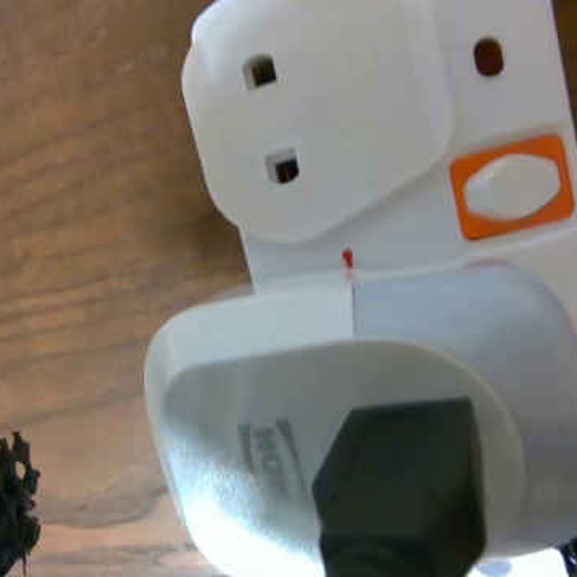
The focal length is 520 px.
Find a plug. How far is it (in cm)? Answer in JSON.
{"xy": [318, 95], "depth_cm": 9.9}
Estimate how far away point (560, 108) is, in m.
0.093
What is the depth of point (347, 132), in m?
0.098
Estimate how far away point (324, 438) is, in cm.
7.8
